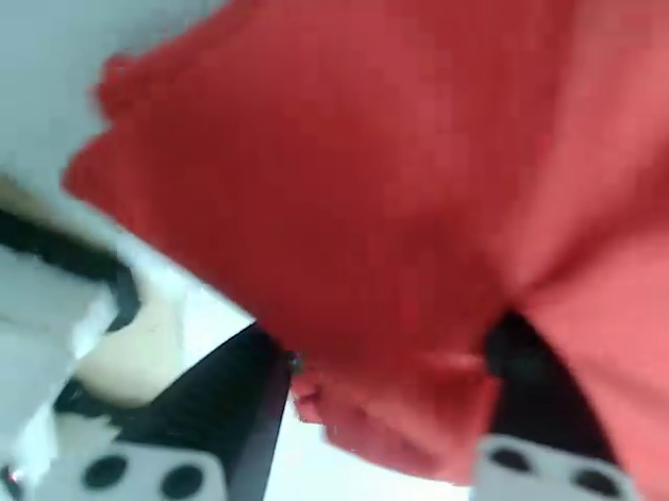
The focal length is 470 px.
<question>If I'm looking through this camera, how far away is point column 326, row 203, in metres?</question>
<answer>0.095</answer>
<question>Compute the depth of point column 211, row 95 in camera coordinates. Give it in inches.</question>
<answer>3.4</answer>
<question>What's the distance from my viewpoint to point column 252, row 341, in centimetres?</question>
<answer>11.0</answer>
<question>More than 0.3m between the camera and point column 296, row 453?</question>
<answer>Nope</answer>
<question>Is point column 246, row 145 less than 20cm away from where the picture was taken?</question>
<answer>Yep</answer>
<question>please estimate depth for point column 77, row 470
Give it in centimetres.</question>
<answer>7.0</answer>
